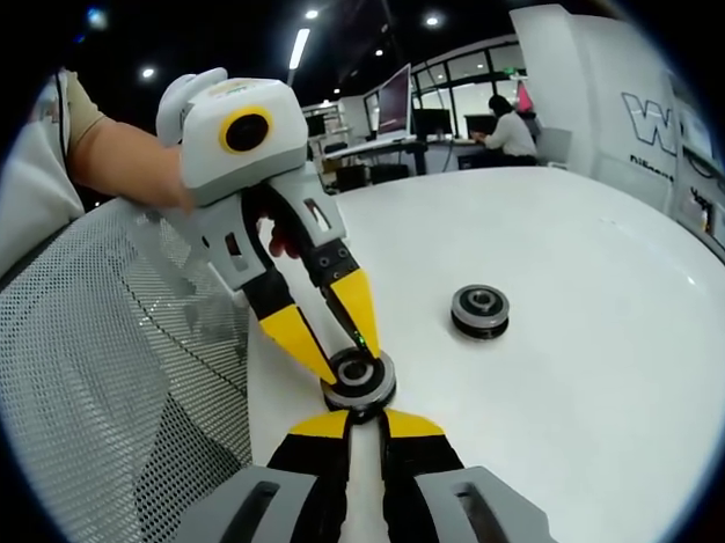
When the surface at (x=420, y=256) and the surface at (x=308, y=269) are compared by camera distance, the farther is the surface at (x=420, y=256).
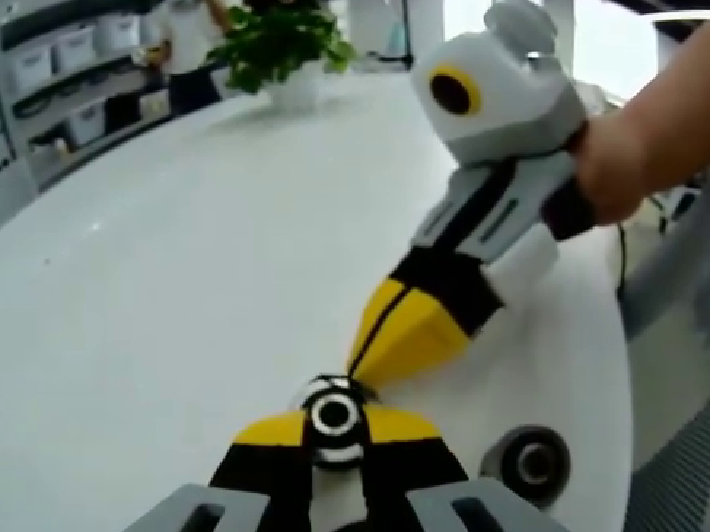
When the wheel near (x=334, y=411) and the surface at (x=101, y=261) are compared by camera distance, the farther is the surface at (x=101, y=261).
